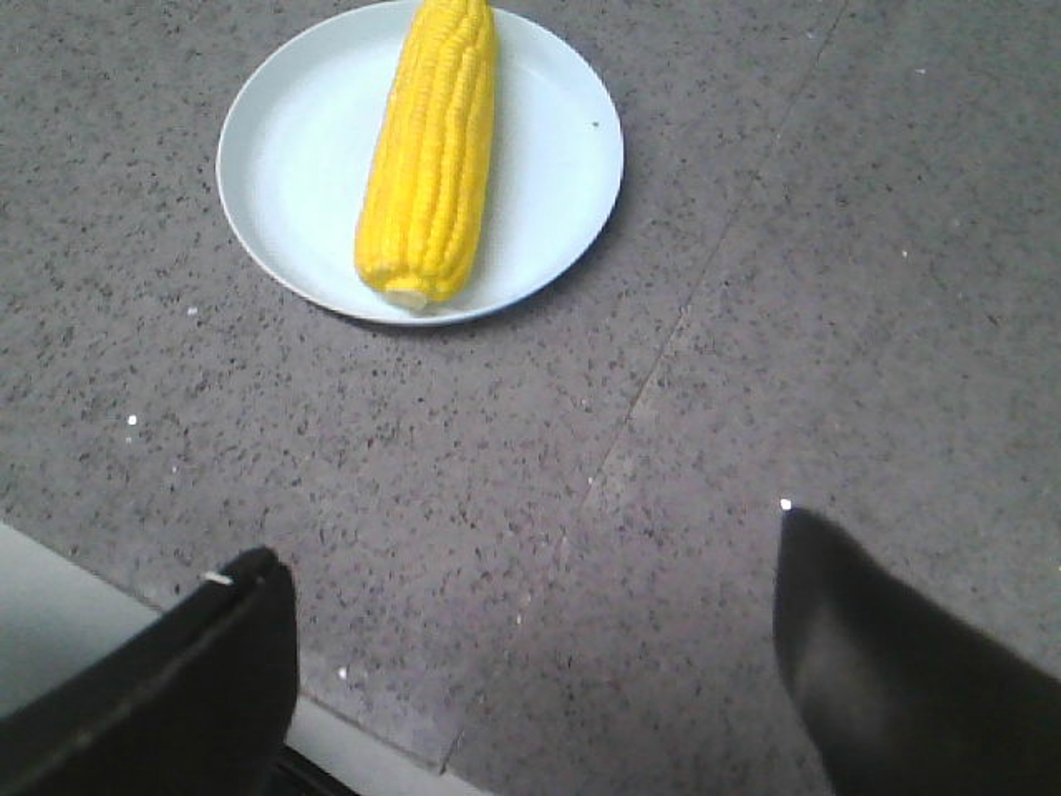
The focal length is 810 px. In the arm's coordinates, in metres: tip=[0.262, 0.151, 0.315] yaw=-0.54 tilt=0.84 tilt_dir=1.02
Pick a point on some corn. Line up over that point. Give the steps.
Corn: pixel (428, 150)
Where the gripper would land: (546, 725)
Gap right in the image ≈ -0.043 m
Gap up in the image ≈ 0.219 m
Image right, in the arm's axes = (cos(yaw), sin(yaw)) = (cos(-0.54), sin(-0.54)) = (0.858, -0.514)
Image up, in the arm's axes = (-sin(yaw), cos(yaw)) = (0.514, 0.858)
Move = gap right × image right + gap up × image up = -0.043 × (0.858, -0.514) + 0.219 × (0.514, 0.858) = (0.076, 0.210) m
Target = tip + move = (0.262, 0.151) + (0.076, 0.210) = (0.338, 0.361) m
Length of the move = √(0.076² + 0.210²) = 0.223 m
Lined up before the move (within 0.02 m)? 0.223 ≥ 0.02, so no
